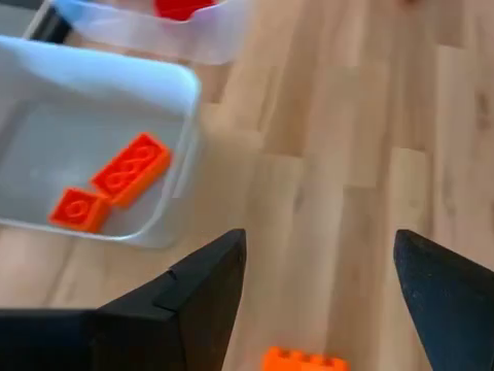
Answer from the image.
The gap between the jaw tips and the small orange block at pixel [79, 214] is about 24.3cm.
Depth-wise, along the approach, the white plastic bin at pixel [203, 39] lies in front of the fingers by 25.8cm.
Horizontally, the white plastic bin at pixel [203, 39] is offset from the gripper to the left.
